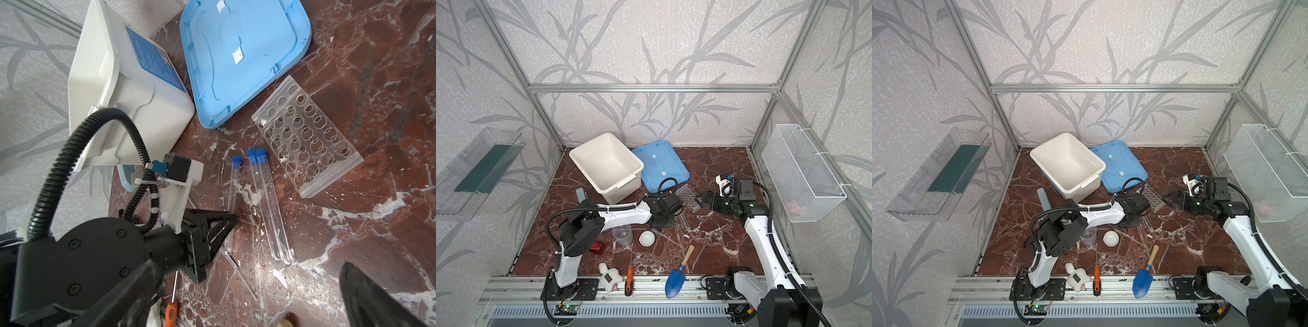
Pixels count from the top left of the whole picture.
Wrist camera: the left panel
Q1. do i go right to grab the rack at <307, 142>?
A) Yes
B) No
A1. A

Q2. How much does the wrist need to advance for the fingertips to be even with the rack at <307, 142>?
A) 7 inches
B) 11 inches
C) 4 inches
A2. A

